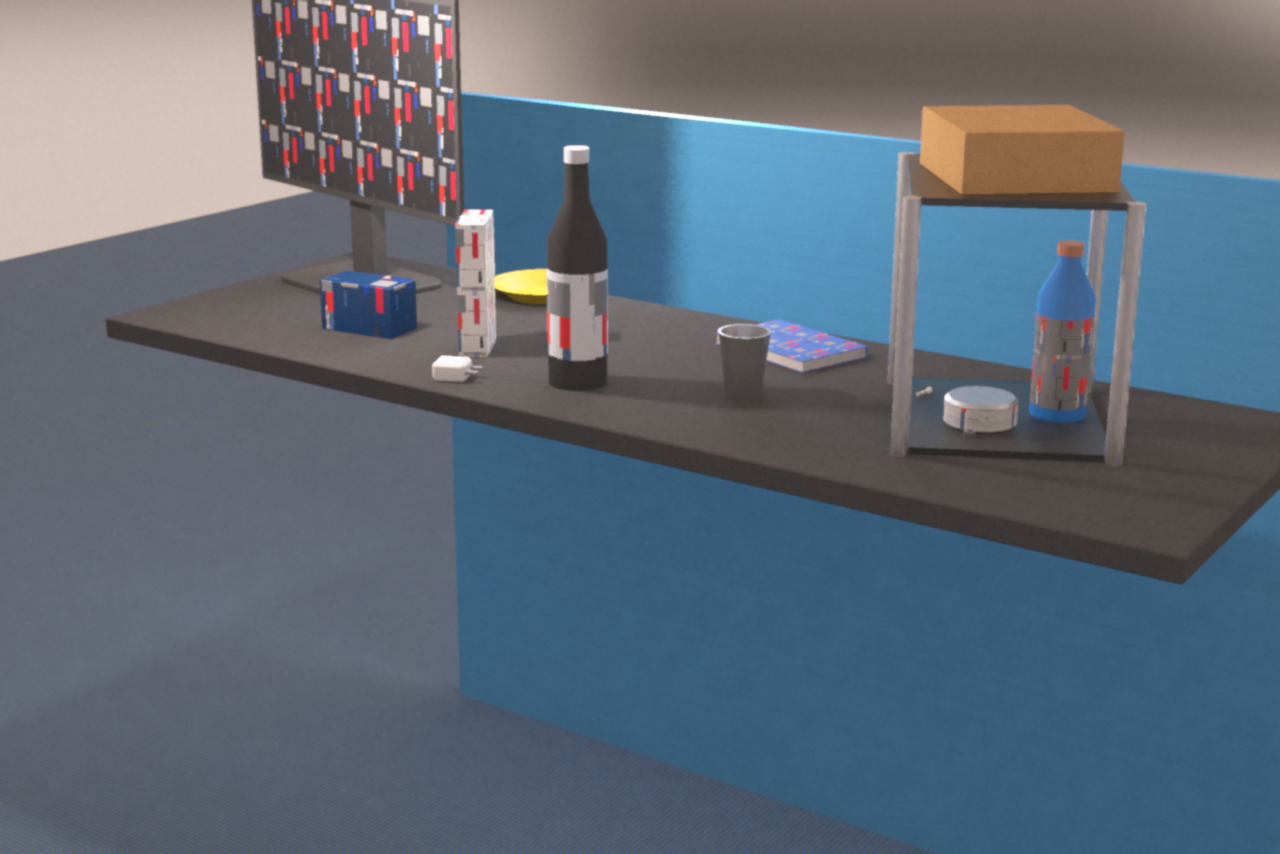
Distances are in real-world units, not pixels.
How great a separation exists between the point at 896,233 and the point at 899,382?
301 millimetres

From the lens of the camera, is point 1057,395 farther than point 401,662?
No

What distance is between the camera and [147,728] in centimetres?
339.9

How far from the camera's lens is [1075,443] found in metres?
2.096

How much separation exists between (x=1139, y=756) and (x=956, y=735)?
0.300m

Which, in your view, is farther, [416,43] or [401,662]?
[401,662]

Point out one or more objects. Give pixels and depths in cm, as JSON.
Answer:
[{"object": "cup", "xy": [744, 358], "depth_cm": 226.4}, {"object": "can", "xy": [981, 409], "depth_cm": 211.2}]

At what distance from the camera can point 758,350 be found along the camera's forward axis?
2.264m

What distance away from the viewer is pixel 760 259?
2895 mm

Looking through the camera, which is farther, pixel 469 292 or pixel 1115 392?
pixel 469 292

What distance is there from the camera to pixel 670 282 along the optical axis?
300.5 centimetres

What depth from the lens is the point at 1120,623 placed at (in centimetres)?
270.5

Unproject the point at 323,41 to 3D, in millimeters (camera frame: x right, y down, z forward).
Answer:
(-477, -581, 2761)

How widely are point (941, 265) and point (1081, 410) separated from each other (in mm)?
593

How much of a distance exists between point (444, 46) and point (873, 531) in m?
1.012

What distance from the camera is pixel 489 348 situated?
2.470 m

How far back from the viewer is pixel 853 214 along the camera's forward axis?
278.0 cm

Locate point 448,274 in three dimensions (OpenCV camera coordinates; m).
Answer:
(-0.303, -0.241, 2.895)
